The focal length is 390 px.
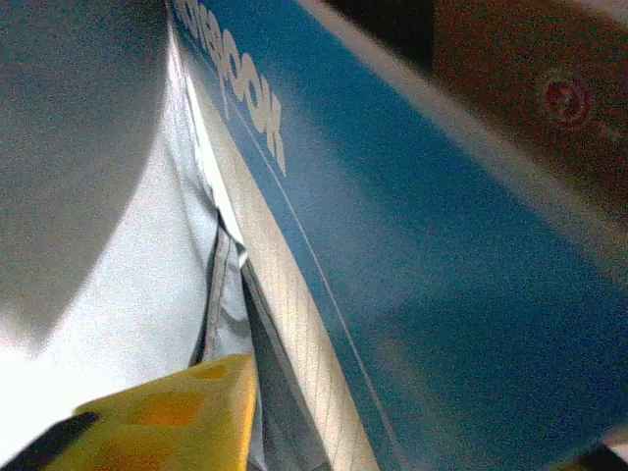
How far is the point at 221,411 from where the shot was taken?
0.068 m

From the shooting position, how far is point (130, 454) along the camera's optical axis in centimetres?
6.0

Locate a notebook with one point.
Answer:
(412, 225)

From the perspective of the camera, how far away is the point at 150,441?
0.058 metres

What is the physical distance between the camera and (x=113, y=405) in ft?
0.216

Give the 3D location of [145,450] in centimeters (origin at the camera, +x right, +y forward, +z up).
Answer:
(-2.6, 5.9, -3.3)

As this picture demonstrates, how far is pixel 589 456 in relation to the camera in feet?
0.170

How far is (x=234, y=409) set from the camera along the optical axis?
0.076 meters

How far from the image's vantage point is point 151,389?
0.237 ft

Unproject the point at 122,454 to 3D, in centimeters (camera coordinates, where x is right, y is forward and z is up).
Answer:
(-3.0, 6.0, -3.4)

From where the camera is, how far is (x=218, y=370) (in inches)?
3.18
